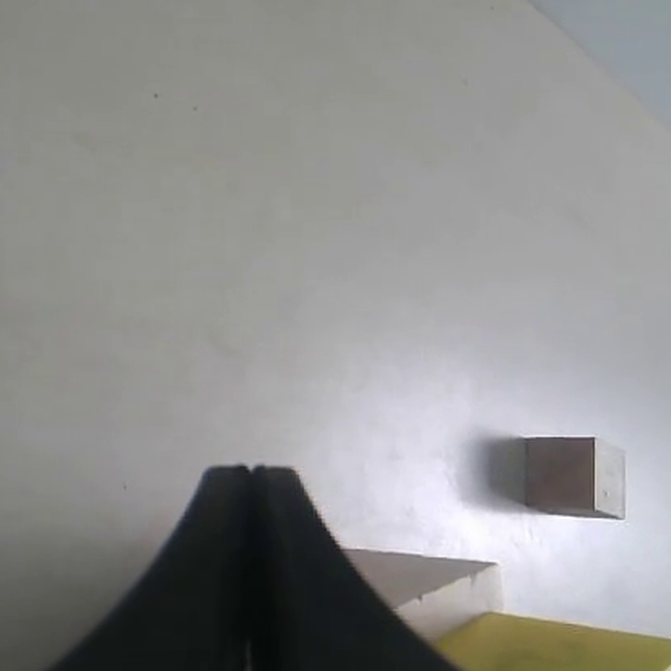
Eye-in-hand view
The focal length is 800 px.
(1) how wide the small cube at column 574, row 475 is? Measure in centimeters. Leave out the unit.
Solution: 5.5
